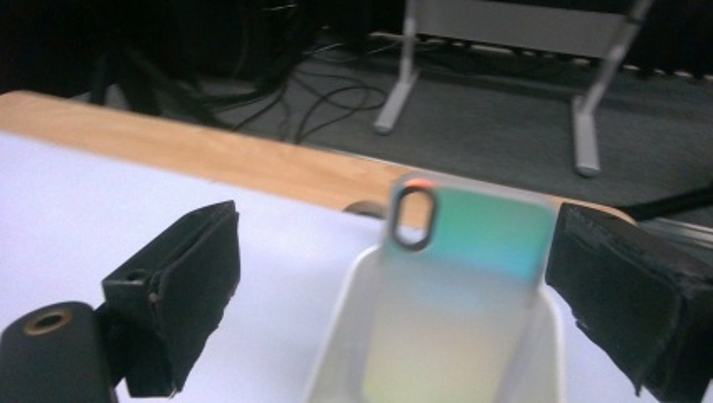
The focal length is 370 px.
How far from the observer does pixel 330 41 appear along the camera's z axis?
78.89 inches

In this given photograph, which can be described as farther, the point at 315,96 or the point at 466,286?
the point at 315,96

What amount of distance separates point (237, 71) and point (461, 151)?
0.953m

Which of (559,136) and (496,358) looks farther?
(559,136)

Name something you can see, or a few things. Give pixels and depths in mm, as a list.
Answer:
- iridescent phone case (458, 294): 178 mm

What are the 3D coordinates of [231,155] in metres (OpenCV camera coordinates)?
(-0.141, -0.052, 0.413)

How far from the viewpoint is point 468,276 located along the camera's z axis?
0.173 m

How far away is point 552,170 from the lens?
1.338 meters

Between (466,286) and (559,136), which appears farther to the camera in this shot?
(559,136)

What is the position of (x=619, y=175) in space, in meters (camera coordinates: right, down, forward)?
(0.963, -0.093, 1.324)

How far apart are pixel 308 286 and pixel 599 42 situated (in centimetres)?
155.6

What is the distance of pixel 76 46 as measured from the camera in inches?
49.32

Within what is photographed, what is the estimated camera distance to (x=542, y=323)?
0.170 meters

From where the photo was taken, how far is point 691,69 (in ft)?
5.531

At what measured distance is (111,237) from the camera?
0.310 metres

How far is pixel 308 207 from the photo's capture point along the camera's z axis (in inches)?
13.18

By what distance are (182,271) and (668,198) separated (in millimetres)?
1373

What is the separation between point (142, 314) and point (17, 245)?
0.348 metres
